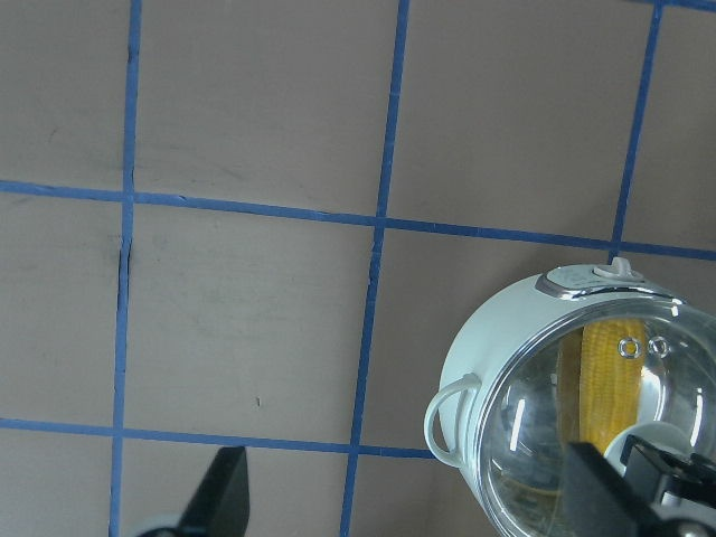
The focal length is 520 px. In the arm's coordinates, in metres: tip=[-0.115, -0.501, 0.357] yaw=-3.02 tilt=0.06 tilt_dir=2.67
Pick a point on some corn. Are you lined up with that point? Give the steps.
Corn: pixel (610, 377)
Going straight down, the gripper lands at: (354, 277)
Gap right in the picture ≈ 0.217 m
Gap up in the picture ≈ -0.077 m
Picture right, in the arm's axes = (cos(yaw), sin(yaw)) = (cos(-3.02), sin(-3.02)) = (-0.993, -0.121)
Picture up, in the arm's axes = (-sin(yaw), cos(yaw)) = (0.121, -0.993)
Move = gap right × picture right + gap up × picture up = 0.217 × (-0.993, -0.121) + (-0.077) × (0.121, -0.993) = (-0.225, 0.050) m
Goal = tip + move = (-0.115, -0.501) + (-0.225, 0.050) = (-0.340, -0.451) m
Distance to move = √((-0.225)² + 0.050²) = 0.230 m
Lined up (within 0.02 m)? 0.230 ≥ 0.02, so no
